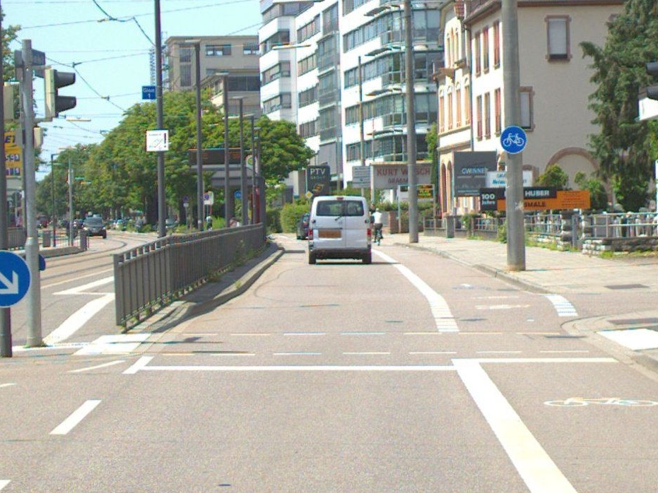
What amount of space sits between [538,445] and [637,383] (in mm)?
6112

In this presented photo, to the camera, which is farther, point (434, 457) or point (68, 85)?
point (68, 85)

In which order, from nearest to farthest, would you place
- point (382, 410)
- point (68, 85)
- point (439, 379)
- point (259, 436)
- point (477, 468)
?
1. point (477, 468)
2. point (259, 436)
3. point (382, 410)
4. point (439, 379)
5. point (68, 85)

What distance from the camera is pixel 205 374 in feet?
76.1

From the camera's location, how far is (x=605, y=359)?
84.3 ft

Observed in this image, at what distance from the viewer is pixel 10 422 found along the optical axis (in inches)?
716

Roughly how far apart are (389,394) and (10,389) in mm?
3382

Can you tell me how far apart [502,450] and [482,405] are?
12.4 ft

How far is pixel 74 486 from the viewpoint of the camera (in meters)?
13.6

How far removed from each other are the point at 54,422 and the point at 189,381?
4.14 metres

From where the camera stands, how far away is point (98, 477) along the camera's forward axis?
14120mm

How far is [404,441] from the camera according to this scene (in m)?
16.7

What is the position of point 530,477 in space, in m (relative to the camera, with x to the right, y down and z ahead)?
(1.19, 1.36, 14.33)

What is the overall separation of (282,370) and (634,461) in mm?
8998

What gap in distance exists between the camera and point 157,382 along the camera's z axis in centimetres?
2219

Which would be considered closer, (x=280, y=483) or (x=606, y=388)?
(x=280, y=483)

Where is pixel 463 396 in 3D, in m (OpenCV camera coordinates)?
(1.15, 1.27, 20.64)

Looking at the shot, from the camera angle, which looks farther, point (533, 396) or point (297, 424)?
point (533, 396)

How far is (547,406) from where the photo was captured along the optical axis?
1975cm

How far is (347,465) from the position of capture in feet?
50.1

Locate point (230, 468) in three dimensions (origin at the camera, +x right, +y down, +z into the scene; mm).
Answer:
(-600, 1342, 14710)

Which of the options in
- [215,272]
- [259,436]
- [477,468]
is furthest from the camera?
[215,272]

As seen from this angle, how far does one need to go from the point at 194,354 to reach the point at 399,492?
43.3 feet
